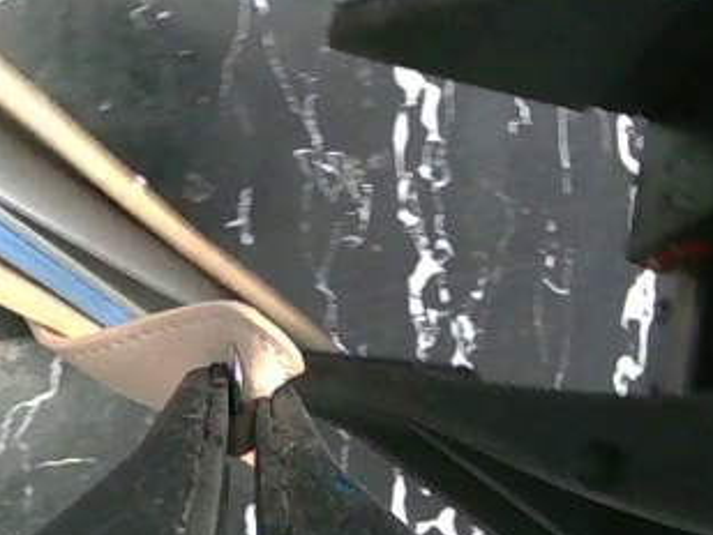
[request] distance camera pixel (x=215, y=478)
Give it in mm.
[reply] I'd estimate 104mm.
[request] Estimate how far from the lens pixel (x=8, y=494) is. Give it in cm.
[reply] Close to 24.0cm.
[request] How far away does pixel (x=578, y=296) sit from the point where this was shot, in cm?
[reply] That's 41.2cm.
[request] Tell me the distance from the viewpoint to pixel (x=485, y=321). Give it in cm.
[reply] Looks like 37.0cm.
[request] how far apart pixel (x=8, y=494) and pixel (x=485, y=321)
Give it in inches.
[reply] I'd say 7.5in.
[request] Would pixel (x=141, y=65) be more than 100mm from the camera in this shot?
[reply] Yes.
